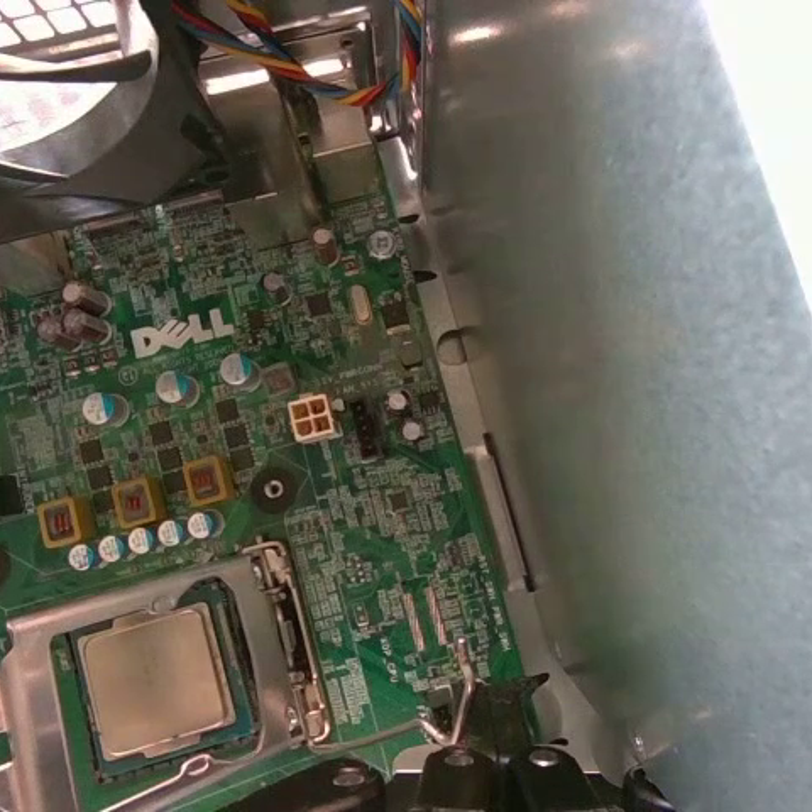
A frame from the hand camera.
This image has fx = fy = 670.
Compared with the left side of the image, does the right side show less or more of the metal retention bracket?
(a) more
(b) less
(b)
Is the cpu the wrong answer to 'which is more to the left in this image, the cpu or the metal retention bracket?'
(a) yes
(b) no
(a)
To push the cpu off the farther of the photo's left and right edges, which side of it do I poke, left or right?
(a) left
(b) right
(a)
